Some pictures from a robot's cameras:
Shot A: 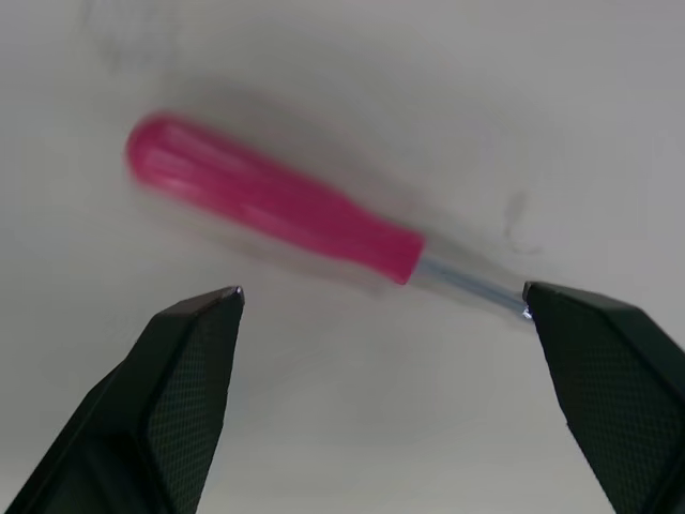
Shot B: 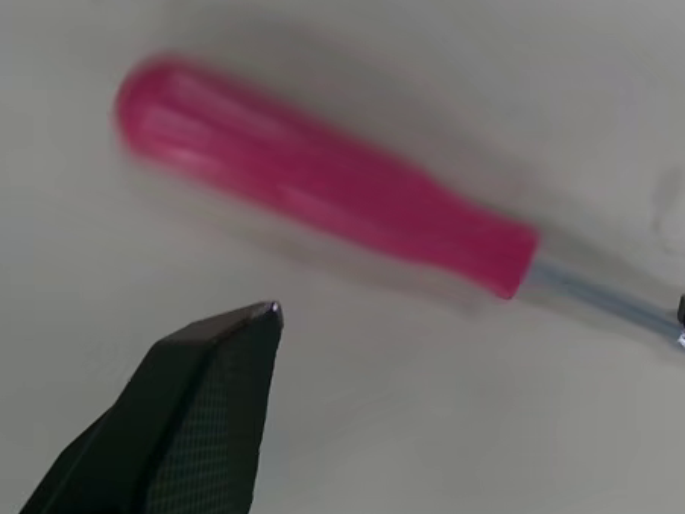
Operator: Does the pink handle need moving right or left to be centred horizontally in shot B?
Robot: Right.
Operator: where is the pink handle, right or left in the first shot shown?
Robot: Left.
